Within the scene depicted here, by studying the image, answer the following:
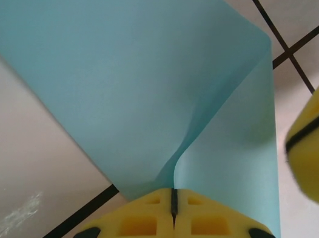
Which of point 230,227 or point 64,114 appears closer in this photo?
point 230,227

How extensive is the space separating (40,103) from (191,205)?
0.212 feet

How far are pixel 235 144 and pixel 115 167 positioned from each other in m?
0.06

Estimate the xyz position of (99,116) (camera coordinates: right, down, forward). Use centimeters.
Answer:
(-2.3, -0.1, 9.5)

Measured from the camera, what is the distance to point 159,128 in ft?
0.33

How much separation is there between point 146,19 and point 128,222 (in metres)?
0.08

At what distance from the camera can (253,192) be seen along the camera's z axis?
11.1 cm

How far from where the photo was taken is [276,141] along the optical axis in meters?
0.12

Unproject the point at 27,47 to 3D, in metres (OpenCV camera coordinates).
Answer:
(-0.049, -0.027, 0.091)

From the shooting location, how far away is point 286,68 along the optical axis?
12.8cm

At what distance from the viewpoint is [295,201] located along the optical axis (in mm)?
117

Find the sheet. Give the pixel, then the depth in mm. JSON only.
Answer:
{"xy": [130, 70], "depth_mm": 101}

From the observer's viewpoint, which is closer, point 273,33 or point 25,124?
point 25,124

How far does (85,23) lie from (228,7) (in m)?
0.07

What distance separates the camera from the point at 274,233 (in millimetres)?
111

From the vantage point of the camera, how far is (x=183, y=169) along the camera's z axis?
10.2 cm

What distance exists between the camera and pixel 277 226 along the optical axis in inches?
4.40

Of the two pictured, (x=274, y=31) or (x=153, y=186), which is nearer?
(x=153, y=186)
